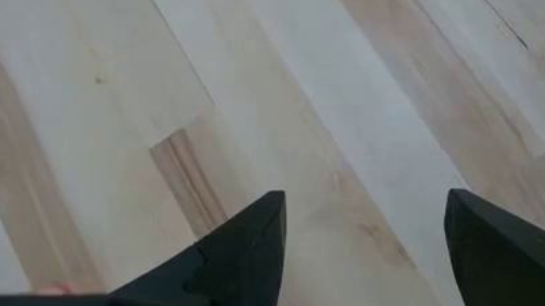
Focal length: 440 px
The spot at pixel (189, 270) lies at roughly 2.7 in from the camera.
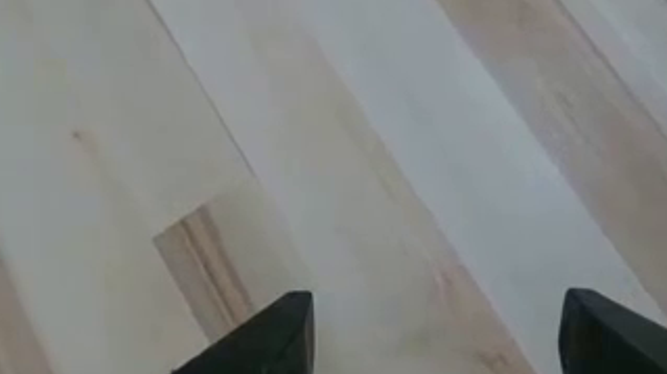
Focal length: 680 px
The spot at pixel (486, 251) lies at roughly 9.1 in from the camera.
